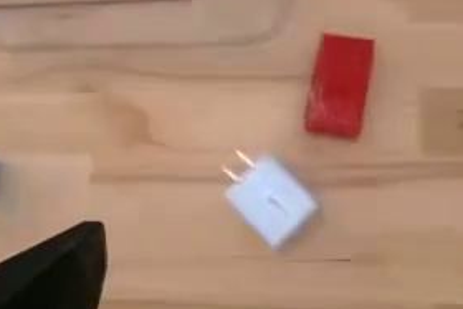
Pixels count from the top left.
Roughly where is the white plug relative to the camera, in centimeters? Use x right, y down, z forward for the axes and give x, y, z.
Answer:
1.5, 2.8, 32.6
